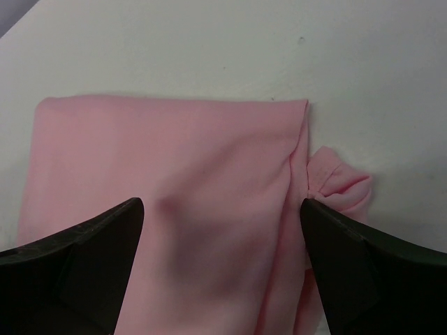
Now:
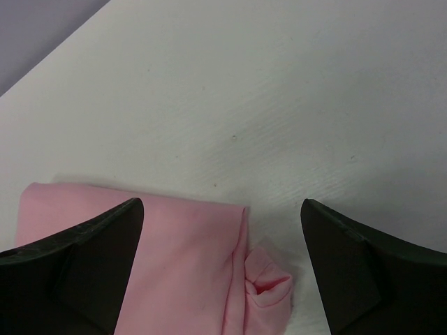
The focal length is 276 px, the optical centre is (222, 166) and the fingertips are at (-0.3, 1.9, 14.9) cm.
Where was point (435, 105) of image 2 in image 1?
out of view
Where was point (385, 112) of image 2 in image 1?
out of view
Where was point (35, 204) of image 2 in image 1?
[51, 122]
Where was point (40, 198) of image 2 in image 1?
[56, 115]
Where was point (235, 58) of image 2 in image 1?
out of view
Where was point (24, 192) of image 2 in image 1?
[37, 107]
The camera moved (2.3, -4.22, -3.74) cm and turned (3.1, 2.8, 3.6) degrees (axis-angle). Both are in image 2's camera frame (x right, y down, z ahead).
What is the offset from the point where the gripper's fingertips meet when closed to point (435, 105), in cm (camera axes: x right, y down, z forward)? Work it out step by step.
Match in image 1: out of view, so can't triangulate
Depth: about 15.7 cm
Right of the camera: about 12.3 cm
Down from the camera: about -3.6 cm
From the fingertips = (right, down, depth) - fingertips = (12.3, -3.6, 15.7) - (-0.3, 1.9, 14.9) = (12.6, -5.5, 0.8) cm
Between the fingers? no
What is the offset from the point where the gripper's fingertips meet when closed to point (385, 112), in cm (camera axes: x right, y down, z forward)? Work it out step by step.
Match in image 1: out of view, so can't triangulate
Depth: about 16.8 cm
Right of the camera: about 10.1 cm
Down from the camera: about -3.4 cm
From the fingertips = (right, down, depth) - fingertips = (10.1, -3.4, 16.8) - (-0.3, 1.9, 14.9) = (10.4, -5.3, 1.9) cm
Between the fingers? no
